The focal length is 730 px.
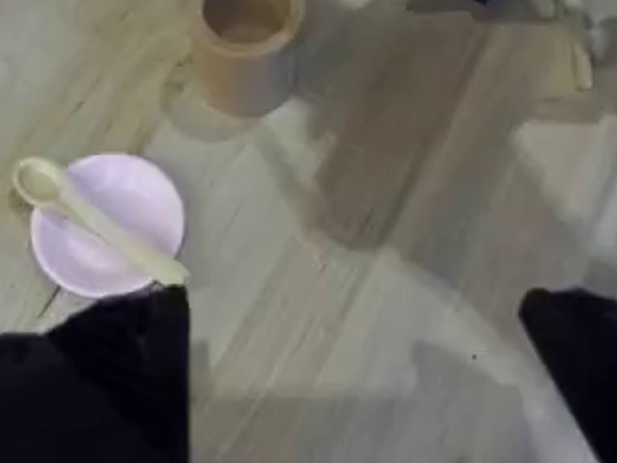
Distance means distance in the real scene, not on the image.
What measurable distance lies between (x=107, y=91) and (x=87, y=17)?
0.052m

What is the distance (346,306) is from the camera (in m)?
0.371

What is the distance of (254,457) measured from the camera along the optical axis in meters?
0.341

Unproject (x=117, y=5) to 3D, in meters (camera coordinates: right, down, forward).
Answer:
(-0.113, -0.134, 0.424)

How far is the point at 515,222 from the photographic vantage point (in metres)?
0.396

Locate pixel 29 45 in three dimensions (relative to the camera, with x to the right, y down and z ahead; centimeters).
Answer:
(-16.2, -10.9, 40.9)

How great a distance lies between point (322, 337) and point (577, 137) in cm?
17.5

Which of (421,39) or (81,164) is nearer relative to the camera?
(81,164)

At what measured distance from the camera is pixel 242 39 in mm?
397

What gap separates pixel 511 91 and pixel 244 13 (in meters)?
0.152

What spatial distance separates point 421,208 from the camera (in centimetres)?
39.4

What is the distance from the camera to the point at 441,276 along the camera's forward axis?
0.382m

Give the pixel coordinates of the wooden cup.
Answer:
(246, 35)

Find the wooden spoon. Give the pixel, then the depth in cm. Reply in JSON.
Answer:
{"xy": [97, 222], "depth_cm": 35.8}

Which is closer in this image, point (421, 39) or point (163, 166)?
point (163, 166)

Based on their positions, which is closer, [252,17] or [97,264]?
[97,264]

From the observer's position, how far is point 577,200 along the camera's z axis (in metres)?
0.404

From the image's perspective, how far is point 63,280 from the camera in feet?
1.151

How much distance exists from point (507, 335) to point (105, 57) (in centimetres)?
26.2
